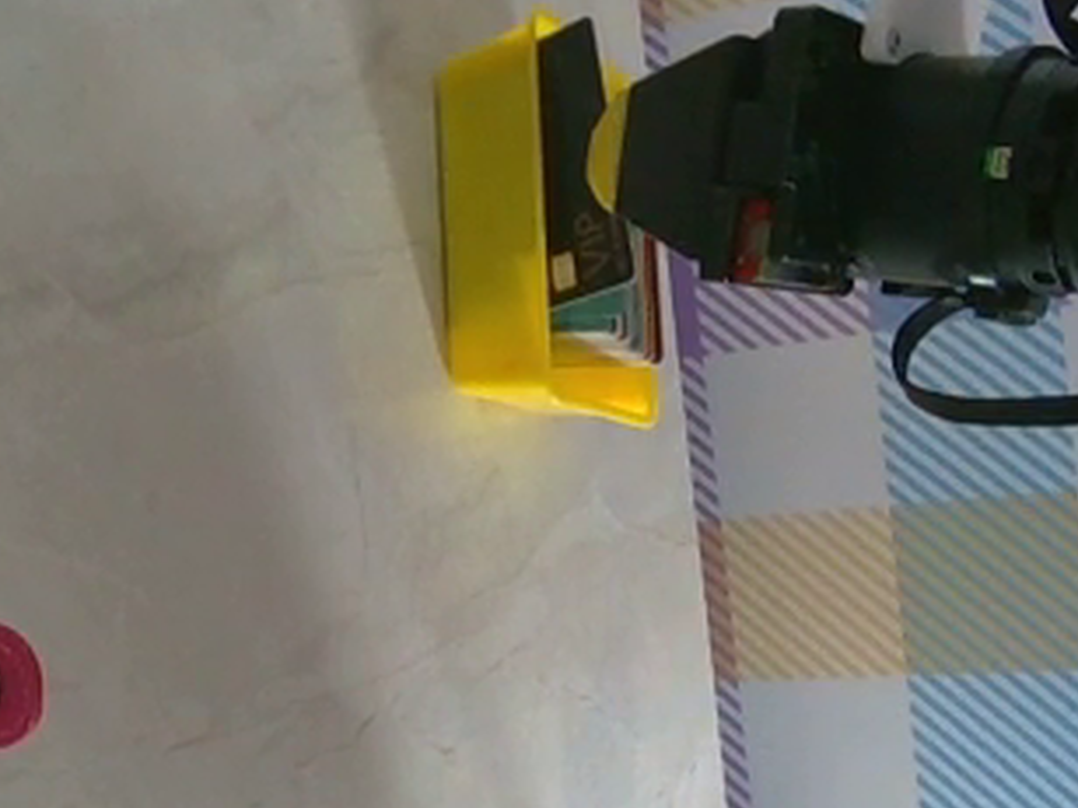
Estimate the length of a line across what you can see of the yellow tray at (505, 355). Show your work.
Actual span ≈ 12.3 cm
Opposite edges: (465, 56), (564, 410)
Span in the image = √((564 − 465)² + (410 − 56)²) = 368 px
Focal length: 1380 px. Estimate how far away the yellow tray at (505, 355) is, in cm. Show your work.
Distance = focal length × actual span ÷ span in the image = 1380 × 12.3 ÷ 368 = 46.1 cm
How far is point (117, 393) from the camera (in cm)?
31.9
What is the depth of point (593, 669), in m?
0.544
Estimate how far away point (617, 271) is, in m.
0.461
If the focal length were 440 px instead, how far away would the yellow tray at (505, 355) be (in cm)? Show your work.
Distance = focal length × actual span ÷ span in the image = 440 × 12.3 ÷ 368 = 14.7 cm
